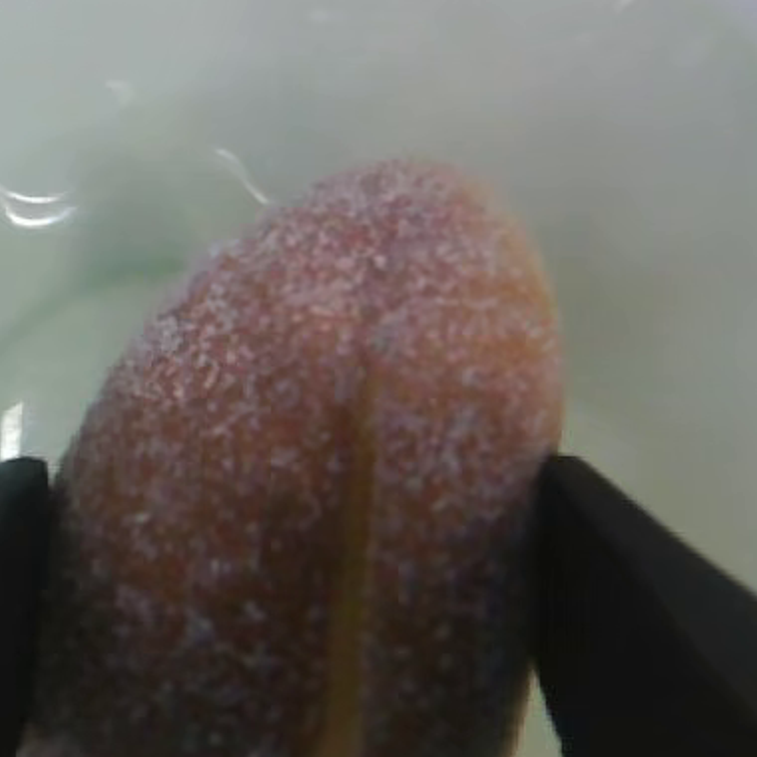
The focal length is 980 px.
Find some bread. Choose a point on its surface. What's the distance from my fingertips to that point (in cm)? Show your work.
Where the fingertips would meet: at (291, 527), depth ≈ 12.0 cm
Bread: at (291, 570), depth ≈ 9.6 cm
Ahead = object depth − fingertip depth = 9.6 − 12.0 = -2.4 cm
Right of the fingertips ≈ 0.0 cm
Down from the fingertips ≈ -0.2 cm
Straight-line distance = √(ahead² + right² + down²) = √((-2.4)² + 0.0² + (-0.2)²) = 2.4 cm
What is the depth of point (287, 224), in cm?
11.4
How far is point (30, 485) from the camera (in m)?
0.109
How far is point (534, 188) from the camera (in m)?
0.154
